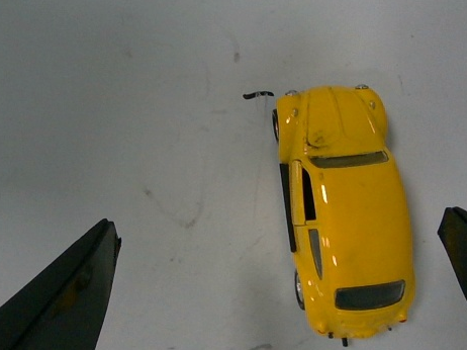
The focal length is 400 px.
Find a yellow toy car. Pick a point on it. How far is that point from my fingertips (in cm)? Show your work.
Where the fingertips would meet: pixel (261, 222), depth: about 10.0 cm
Yellow toy car: pixel (347, 213), depth: about 14.4 cm
Forward = object depth - fingertip depth = 14.4 - 10.0 = 4.4 cm
Right of the fingertips: about 3.4 cm
Down from the fingertips: about 0.7 cm
Distance = sqrt(forward^2 + right^2 + down^2) = sqrt(4.4^2 + 3.4^2 + 0.7^2) = 5.6 cm
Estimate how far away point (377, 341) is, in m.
0.172
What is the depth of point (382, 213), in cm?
14.6
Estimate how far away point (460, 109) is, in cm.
20.3
